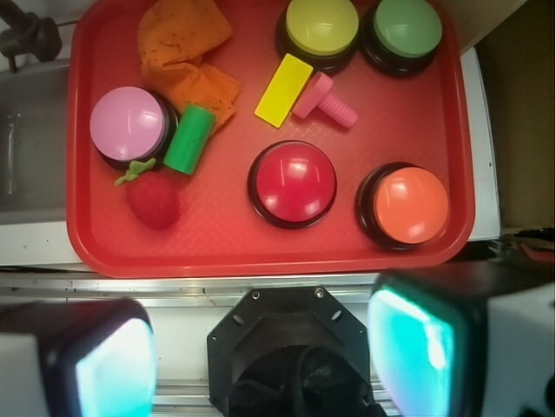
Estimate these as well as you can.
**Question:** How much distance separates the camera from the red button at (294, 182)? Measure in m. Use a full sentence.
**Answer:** From the lens, the red button at (294, 182) is about 0.254 m away.

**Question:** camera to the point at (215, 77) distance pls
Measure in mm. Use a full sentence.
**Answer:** Measured from the camera, the point at (215, 77) is 277 mm away.

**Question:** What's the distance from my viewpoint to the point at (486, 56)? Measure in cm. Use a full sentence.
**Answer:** From the viewpoint of this photo, the point at (486, 56) is 28.7 cm away.

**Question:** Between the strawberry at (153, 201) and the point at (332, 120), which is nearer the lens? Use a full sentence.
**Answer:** Comparing the point at (332, 120) and the strawberry at (153, 201), the smaller distance from the camera belongs to the strawberry at (153, 201).

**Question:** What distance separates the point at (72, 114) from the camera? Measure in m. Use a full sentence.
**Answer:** Looking through the camera, the point at (72, 114) is about 0.266 m away.

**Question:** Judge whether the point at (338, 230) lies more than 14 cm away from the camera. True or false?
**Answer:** True

